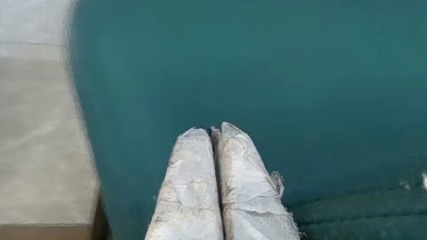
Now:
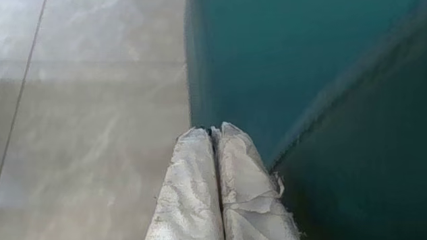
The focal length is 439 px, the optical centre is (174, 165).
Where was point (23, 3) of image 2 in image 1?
out of view
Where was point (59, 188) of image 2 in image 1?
[14, 155]
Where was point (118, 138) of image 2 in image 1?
[72, 113]
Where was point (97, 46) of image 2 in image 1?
[54, 30]
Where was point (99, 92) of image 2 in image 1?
[55, 71]
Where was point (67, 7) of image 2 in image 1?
out of view
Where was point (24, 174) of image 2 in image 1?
out of view
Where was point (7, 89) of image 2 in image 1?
out of view
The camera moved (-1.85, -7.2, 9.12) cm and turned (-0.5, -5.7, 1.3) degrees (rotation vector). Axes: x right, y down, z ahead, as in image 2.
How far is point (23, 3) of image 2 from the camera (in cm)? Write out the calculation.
In image 1: out of view, so can't triangulate
Depth ~ 132.2 cm
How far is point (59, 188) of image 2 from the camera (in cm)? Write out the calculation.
In image 1: (14, 155)
Lens distortion: small
Corrected for the turn = (14, 155) rotated by (0.5, 5.7, -1.3) degrees = (62, 155)
Disparity in y = 155 - 188 = -33 px
Pixels from centre = 155 - 165 = -10 px
Depth = (focal length * move down - pixels from centre * move ahead) / disparity = (439 * (-7.2) - (-10) * 9.12) / (-33) = (-3160.8 - (-91.2)) / (-33) = -3069.6 / (-33) = 93.0 cm
